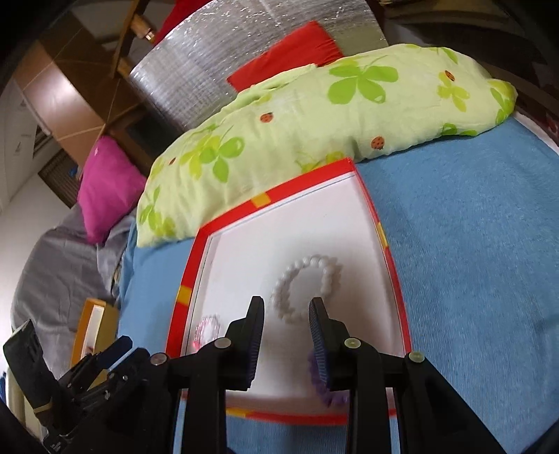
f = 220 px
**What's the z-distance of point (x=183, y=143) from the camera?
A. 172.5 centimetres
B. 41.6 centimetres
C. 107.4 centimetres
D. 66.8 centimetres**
B

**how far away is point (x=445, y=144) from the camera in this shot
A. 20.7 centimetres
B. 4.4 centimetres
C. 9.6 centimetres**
A

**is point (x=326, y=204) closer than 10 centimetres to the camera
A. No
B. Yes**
A

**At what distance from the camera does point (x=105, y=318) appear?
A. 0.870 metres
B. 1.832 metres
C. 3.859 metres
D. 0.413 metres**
D

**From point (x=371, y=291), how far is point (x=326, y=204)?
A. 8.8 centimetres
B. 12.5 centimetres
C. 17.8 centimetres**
B

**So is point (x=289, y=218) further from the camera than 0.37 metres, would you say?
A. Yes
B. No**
B

